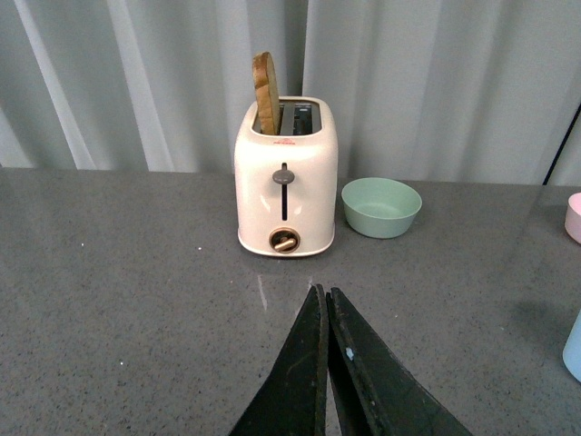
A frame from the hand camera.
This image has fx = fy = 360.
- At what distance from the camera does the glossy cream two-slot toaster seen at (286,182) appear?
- 39.2 centimetres.
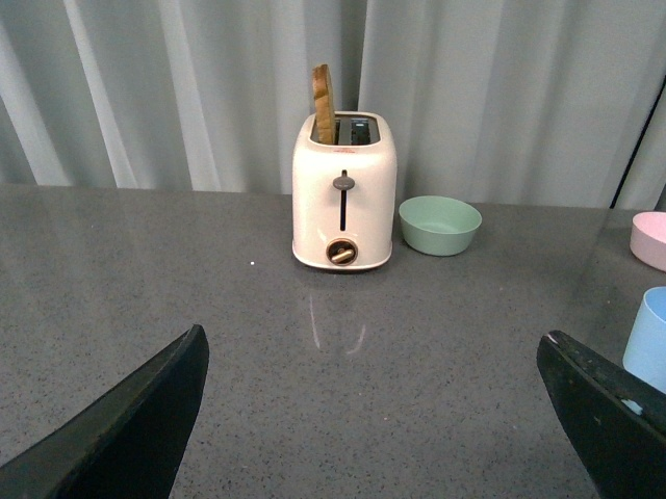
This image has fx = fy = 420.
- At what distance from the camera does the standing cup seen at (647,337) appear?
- 37.8 centimetres.
